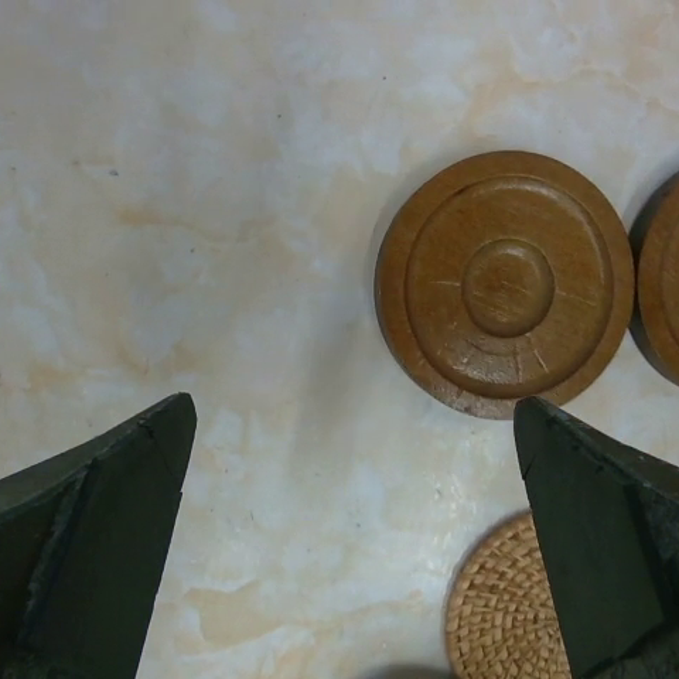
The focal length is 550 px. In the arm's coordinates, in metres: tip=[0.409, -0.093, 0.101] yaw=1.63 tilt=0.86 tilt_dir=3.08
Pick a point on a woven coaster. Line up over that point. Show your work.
Woven coaster: at (502, 633)
Going straight down, the gripper lands at: (330, 383)
Error right in the picture: about 0.077 m
Error up in the picture: about -0.112 m
Picture right, in the arm's axes = (cos(yaw), sin(yaw)) = (cos(1.63), sin(1.63)) = (-0.059, 0.998)
Picture up, in the arm's axes = (-sin(yaw), cos(yaw)) = (-0.998, -0.059)
Move = error right * picture right + error up * picture up = 0.077 * (-0.059, 0.998) + (-0.112) * (-0.998, -0.059) = (0.107, 0.083) m
New position = tip + move = (0.409, -0.093) + (0.107, 0.083) = (0.516, -0.010) m
Length of the move = sqrt(0.107^2 + 0.083^2) = 0.135 m
Already lined up (within 0.02 m)? 0.135 >= 0.02, so no
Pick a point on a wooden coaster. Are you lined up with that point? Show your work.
Wooden coaster: at (505, 269)
Going straight down, the gripper lands at: (330, 383)
Error right in the picture: about 0.072 m
Error up in the picture: about 0.047 m
Picture right, in the arm's axes = (cos(yaw), sin(yaw)) = (cos(1.63), sin(1.63)) = (-0.059, 0.998)
Picture up, in the arm's axes = (-sin(yaw), cos(yaw)) = (-0.998, -0.059)
Move = error right * picture right + error up * picture up = 0.072 * (-0.059, 0.998) + 0.047 * (-0.998, -0.059) = (-0.051, 0.069) m
New position = tip + move = (0.409, -0.093) + (-0.051, 0.069) = (0.358, -0.024) m
Length of the move = sqrt((-0.051)^2 + 0.069^2) = 0.086 m
Lined up (within 0.02 m)? 0.086 >= 0.02, so no
